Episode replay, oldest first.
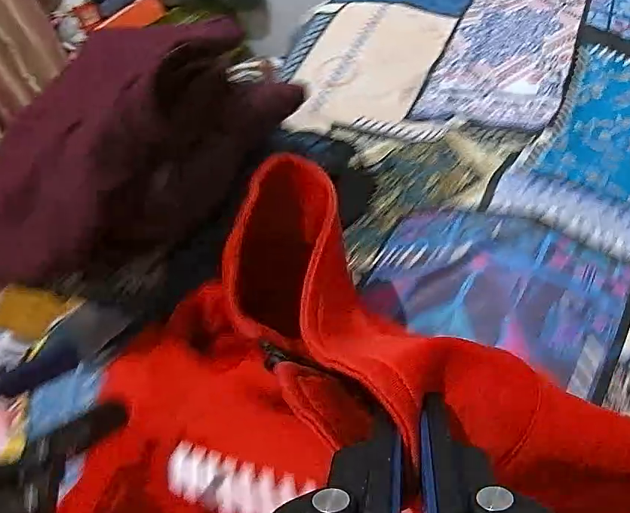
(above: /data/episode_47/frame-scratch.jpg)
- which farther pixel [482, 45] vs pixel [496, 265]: pixel [482, 45]
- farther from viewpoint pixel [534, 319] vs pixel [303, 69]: pixel [303, 69]
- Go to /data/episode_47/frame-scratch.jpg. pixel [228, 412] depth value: 28.6 cm
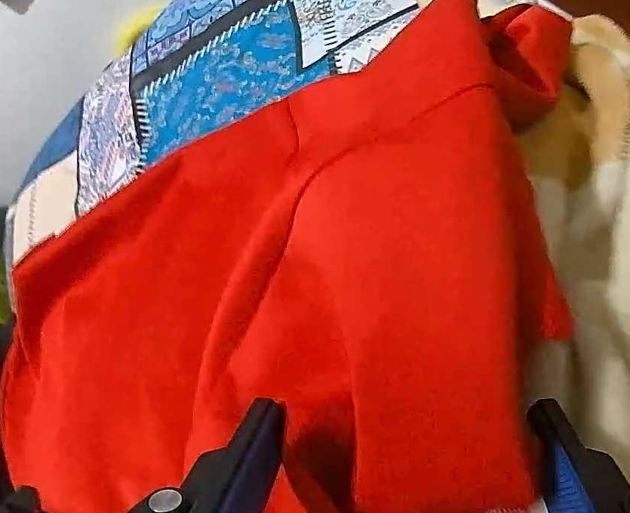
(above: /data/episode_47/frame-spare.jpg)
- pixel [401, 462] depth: 10.1 cm
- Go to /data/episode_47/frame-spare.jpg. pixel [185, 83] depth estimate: 51.5 cm
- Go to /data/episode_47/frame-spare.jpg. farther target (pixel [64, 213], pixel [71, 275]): pixel [64, 213]
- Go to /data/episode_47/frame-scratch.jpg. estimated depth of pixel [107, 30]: 43.4 cm
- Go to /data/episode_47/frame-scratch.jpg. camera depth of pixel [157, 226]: 28.8 cm
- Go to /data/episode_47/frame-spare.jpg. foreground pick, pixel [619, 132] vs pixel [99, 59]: pixel [619, 132]
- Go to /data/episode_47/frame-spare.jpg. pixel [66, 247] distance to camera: 31.9 cm
